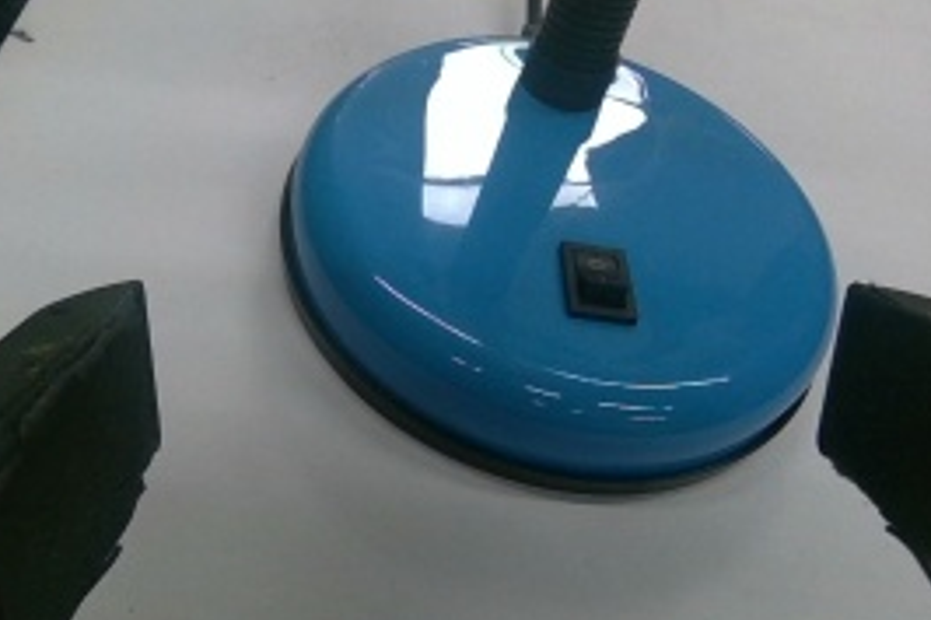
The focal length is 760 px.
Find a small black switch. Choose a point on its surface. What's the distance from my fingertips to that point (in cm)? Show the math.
Where the fingertips would meet: pixel (478, 348), depth ~ 11.2 cm
Small black switch: pixel (600, 281), depth ~ 16.3 cm
Ahead = object depth - fingertip depth = 16.3 - 11.2 = 5.1 cm
Right of the fingertips ~ 3.1 cm
Down from the fingertips ~ -1.1 cm
Straight-line distance = sqrt(ahead**2 + right**2 + down**2) = sqrt(5.1**2 + 3.1**2 + (-1.1)**2) = 6.1 cm
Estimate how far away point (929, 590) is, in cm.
15.7
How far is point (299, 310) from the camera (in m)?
0.175
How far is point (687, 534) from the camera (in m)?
0.157
